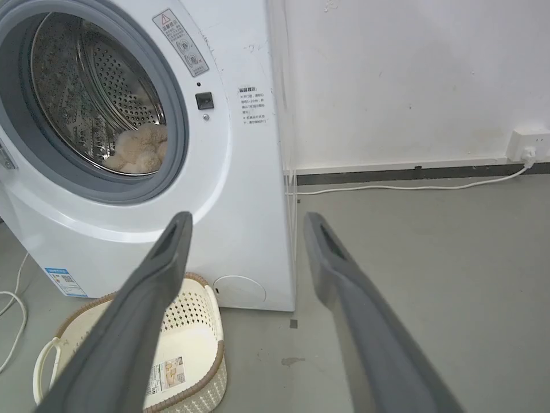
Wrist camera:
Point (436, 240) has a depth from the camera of 78.9cm.
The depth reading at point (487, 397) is 49.5cm.
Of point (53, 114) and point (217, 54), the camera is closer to point (217, 54).
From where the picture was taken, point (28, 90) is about 44.0cm away.
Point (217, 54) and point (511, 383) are 69.9cm apart.
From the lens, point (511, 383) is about 50.7cm away.
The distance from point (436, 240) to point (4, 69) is 99.1cm.
